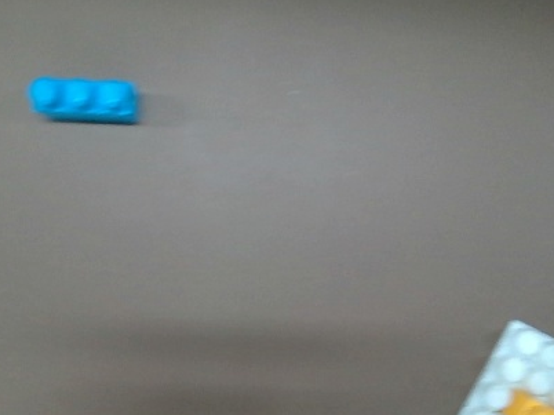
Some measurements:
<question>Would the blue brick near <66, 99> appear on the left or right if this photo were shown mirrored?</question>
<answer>Right.</answer>
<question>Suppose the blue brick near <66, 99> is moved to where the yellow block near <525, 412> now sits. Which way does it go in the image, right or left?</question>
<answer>Right.</answer>
